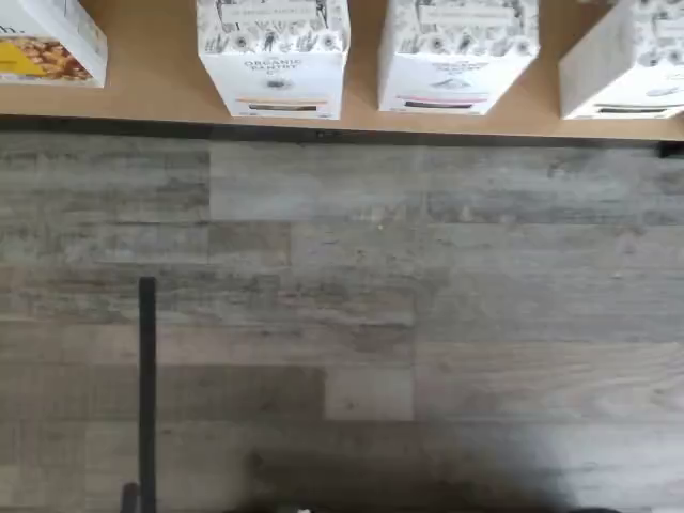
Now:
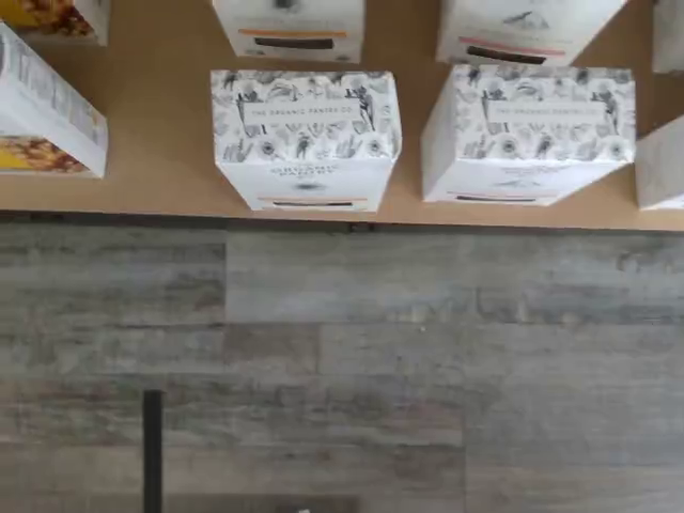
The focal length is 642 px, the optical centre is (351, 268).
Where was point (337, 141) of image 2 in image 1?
[297, 36]
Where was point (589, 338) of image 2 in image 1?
[522, 235]
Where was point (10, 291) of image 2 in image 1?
[21, 191]
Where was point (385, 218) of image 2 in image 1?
[346, 125]
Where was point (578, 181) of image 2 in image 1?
[500, 81]
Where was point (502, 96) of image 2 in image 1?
[432, 3]
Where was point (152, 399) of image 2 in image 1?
[146, 284]
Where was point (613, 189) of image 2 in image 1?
[541, 102]
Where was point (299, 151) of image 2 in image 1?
[267, 44]
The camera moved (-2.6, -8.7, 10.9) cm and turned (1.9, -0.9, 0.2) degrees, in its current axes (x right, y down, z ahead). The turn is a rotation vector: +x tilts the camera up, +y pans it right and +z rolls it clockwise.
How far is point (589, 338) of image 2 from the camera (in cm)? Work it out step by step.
Match in image 1: (522, 235)
Lens distortion: small
With the camera's turn undone = (522, 235) rotated by (-1.9, 0.9, -0.2) degrees = (533, 256)
Disparity in y = 256 − 338 = -82 px
Pixels from centre = 256 − 268 = -12 px
Depth = (focal length × move down − pixels from centre × move ahead) ÷ disparity = (642 × (-8.7) − (-12) × 10.9) ÷ (-82) = (-5585.4 − (-130.8)) ÷ (-82) = -5454.6 ÷ (-82) = 66.5 cm
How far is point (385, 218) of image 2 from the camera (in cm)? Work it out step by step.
Match in image 1: (346, 125)
Lens distortion: small
With the camera's turn undone = (346, 125) rotated by (-1.9, 0.9, -0.2) degrees = (356, 147)
Disparity in y = 147 − 218 = -71 px
Pixels from centre = 147 − 268 = -121 px
Depth = (focal length × move down − pixels from centre × move ahead) ÷ disparity = (642 × (-8.7) − (-121) × 10.9) ÷ (-71) = (-5585.4 − (-1318.9)) ÷ (-71) = -4266.5 ÷ (-71) = 60.1 cm
